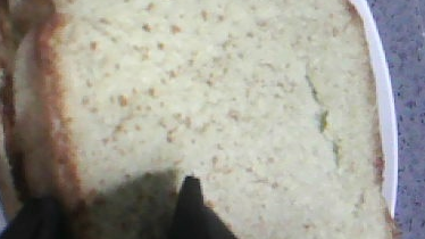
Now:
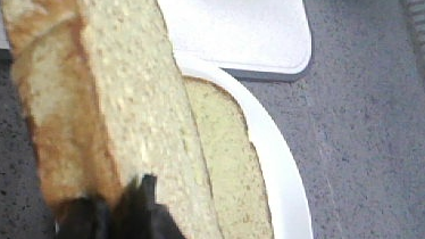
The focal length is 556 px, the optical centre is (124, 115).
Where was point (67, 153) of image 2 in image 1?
moved
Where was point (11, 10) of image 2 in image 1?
moved
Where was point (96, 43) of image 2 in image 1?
moved
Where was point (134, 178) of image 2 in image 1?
moved
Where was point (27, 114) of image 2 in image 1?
moved
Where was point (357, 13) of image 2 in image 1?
out of view
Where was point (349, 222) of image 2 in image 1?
out of view
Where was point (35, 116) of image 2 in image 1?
moved
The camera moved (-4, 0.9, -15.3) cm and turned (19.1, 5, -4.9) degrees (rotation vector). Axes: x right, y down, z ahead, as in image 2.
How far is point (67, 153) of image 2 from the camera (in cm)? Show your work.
Match in image 1: it moved, so can't triangulate
Depth by eye ≈ 12.2 cm
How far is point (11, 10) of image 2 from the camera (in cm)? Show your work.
Match in image 1: it moved, so can't triangulate
Depth by eye ≈ 12.9 cm
